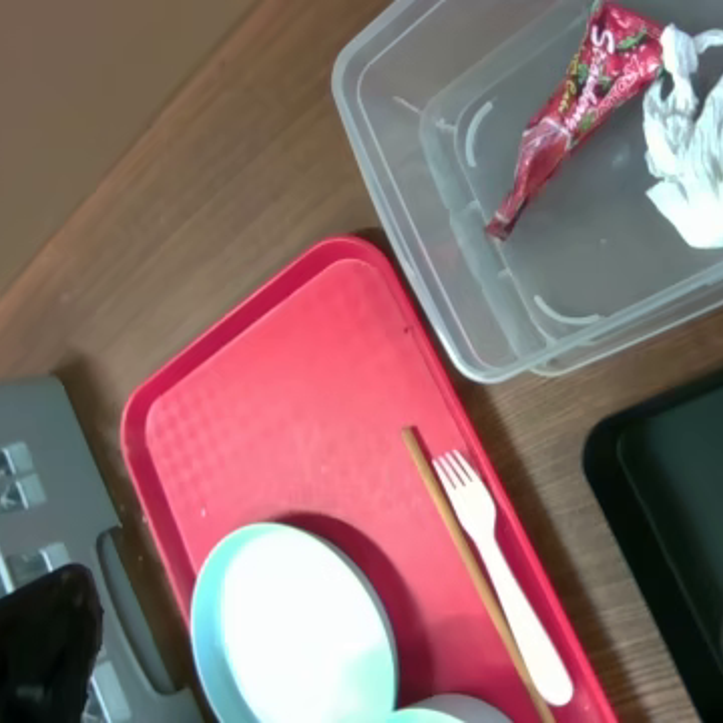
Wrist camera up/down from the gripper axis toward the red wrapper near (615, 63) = up
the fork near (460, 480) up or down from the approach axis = down
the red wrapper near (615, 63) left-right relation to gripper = right
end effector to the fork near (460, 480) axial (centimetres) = 26.6
